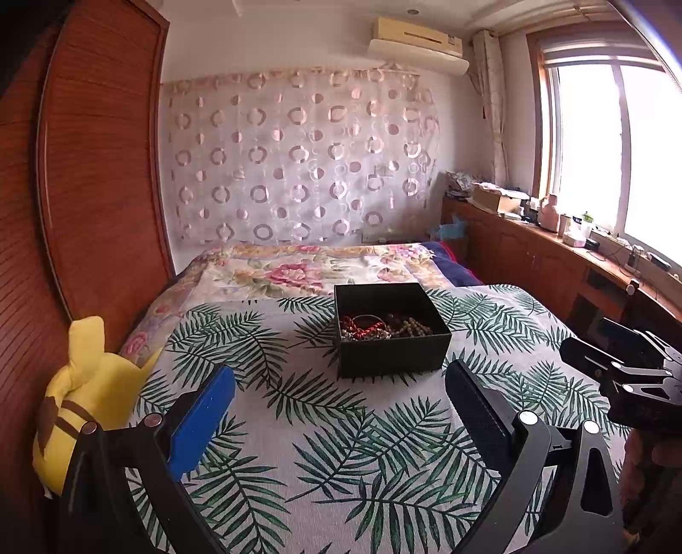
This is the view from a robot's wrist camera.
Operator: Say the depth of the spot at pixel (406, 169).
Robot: It's roughly 1.98 m from the lens.
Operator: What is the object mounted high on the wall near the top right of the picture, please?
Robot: An air conditioner
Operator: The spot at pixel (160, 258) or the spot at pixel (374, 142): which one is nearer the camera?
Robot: The spot at pixel (160, 258) is in front.
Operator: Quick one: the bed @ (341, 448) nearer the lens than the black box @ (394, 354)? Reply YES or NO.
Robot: YES.
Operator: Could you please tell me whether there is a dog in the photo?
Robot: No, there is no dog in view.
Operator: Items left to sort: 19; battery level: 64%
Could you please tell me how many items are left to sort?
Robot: 19 items
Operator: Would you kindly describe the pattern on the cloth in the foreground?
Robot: It has green fern-like or palm-like leaves on a pale background.
